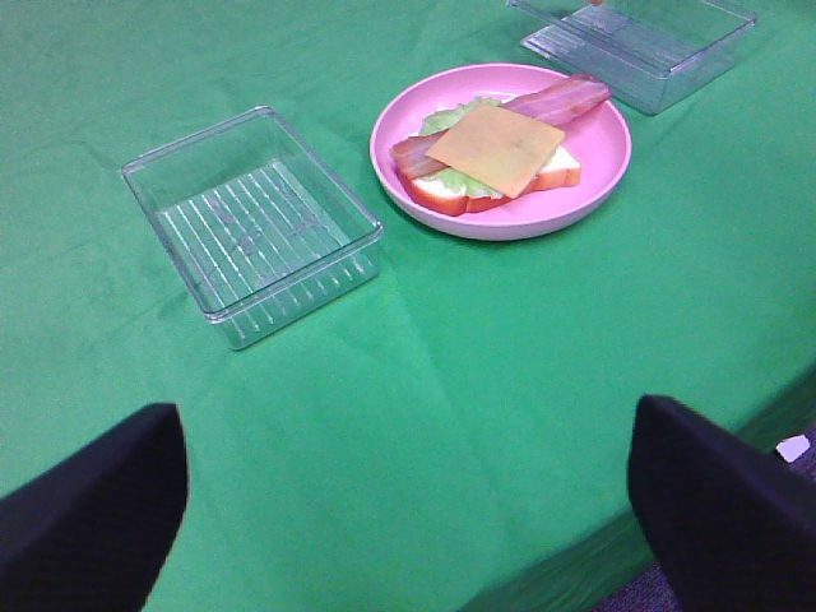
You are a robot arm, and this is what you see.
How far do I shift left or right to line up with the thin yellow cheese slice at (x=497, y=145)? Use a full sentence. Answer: Lining my fingers up with the thin yellow cheese slice at (x=497, y=145) takes a sideways move of 8.1 centimetres right.
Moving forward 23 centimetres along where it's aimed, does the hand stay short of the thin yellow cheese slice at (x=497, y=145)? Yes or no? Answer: yes
